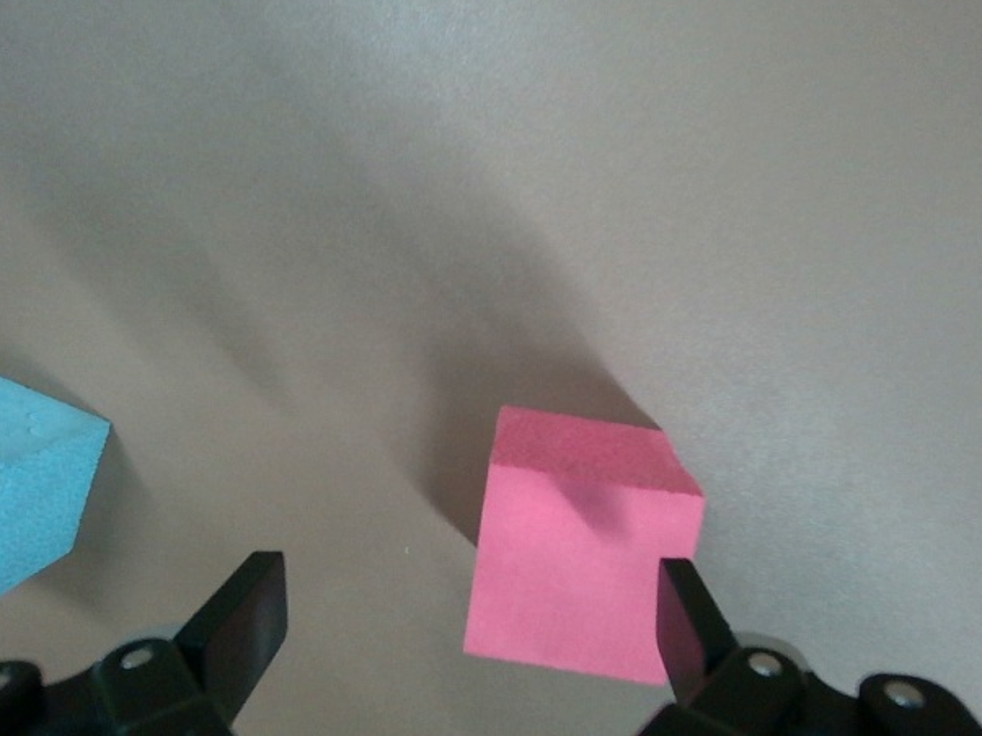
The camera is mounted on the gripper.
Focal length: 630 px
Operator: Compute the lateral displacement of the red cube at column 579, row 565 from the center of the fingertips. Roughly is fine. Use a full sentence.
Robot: I need to move sideways to line up with the red cube at column 579, row 565, and the move is 3cm right.
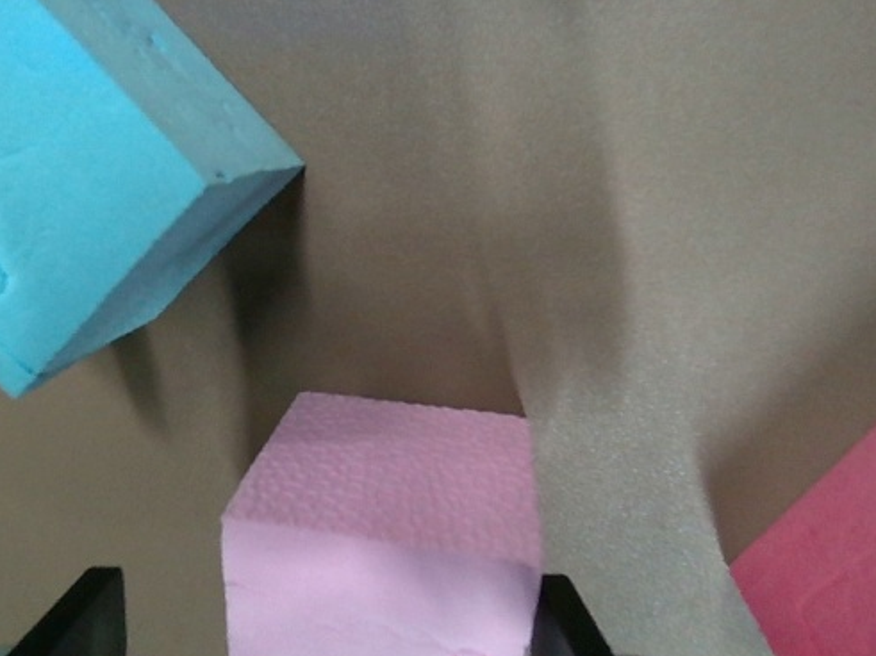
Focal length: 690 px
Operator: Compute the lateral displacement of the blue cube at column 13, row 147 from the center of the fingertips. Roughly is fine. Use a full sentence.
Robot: I need to move sideways to line up with the blue cube at column 13, row 147, and the move is 5cm left.
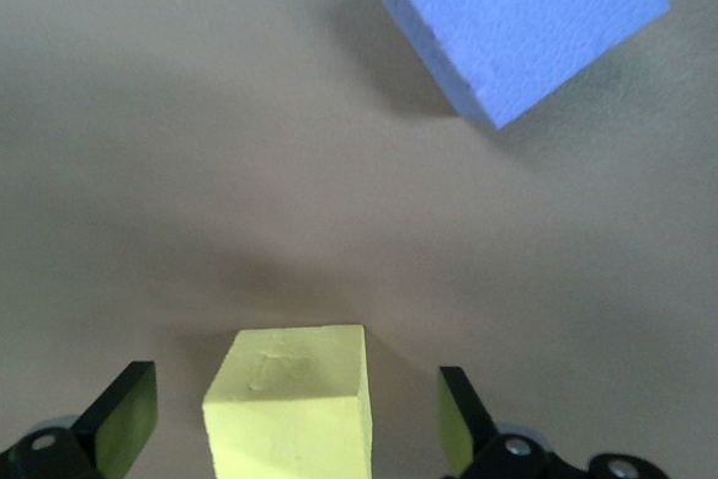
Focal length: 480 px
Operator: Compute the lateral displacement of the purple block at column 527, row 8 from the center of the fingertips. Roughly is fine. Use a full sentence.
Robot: I need to move sideways to line up with the purple block at column 527, row 8, and the move is 7cm right.
